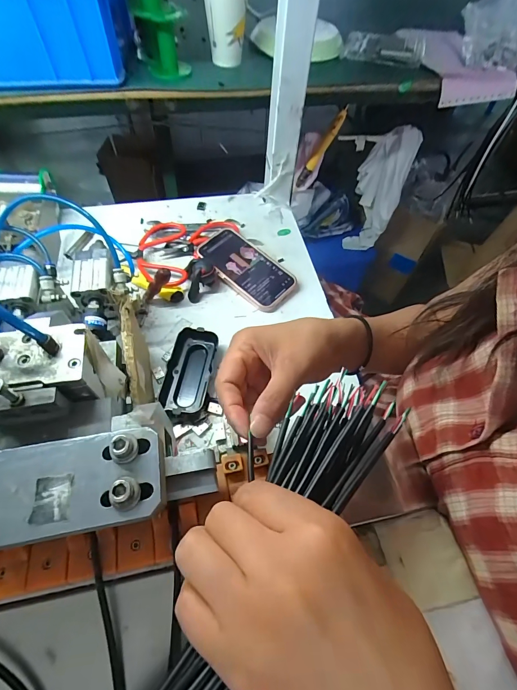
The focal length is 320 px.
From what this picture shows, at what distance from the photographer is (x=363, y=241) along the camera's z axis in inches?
41.01

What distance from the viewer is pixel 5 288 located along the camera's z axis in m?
0.33

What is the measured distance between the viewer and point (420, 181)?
1.08 m

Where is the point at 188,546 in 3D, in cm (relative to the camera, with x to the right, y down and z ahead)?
(-2.9, 8.2, 13.1)

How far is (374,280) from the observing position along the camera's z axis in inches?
47.28

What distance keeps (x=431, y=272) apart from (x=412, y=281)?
0.07 meters

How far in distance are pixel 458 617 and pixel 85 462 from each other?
229 millimetres

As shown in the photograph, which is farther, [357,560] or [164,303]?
[164,303]

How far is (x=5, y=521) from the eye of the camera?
134 millimetres

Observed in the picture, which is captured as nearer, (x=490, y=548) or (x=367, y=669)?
(x=367, y=669)

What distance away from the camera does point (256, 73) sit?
519 millimetres

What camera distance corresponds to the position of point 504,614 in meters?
0.17

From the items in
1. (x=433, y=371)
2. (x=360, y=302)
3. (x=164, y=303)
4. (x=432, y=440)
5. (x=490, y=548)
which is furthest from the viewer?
(x=360, y=302)

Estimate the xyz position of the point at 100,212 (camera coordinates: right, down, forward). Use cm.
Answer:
(-26.7, -22.4, 54.1)

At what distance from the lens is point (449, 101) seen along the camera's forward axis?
583 millimetres

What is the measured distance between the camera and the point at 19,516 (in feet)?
0.44

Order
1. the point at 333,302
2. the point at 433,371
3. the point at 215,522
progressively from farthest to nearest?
the point at 333,302
the point at 433,371
the point at 215,522

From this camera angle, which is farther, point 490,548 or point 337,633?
point 490,548

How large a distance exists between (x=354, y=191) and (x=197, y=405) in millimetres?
887

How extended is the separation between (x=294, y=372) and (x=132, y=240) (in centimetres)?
45.3

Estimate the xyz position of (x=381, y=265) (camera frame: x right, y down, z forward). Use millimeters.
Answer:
(436, -282, 1165)

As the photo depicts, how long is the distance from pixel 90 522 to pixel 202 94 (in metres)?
0.60

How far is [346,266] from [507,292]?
920mm
